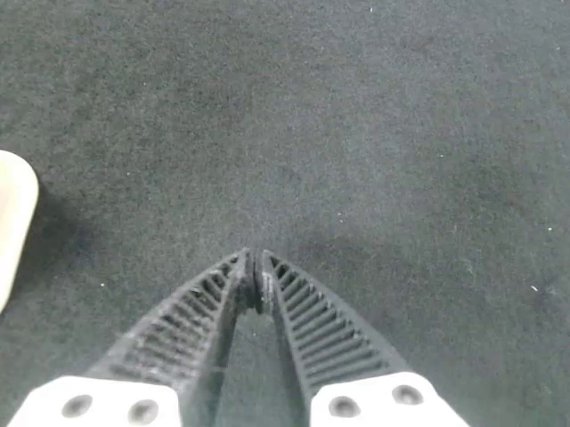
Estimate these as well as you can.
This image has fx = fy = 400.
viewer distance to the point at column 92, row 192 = 16 centimeters
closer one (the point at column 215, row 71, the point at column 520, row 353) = the point at column 520, row 353
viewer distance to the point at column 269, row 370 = 15 centimeters
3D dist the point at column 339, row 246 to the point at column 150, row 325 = 9 centimeters
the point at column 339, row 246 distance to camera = 16 centimeters
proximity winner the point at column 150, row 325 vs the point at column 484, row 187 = the point at column 150, row 325
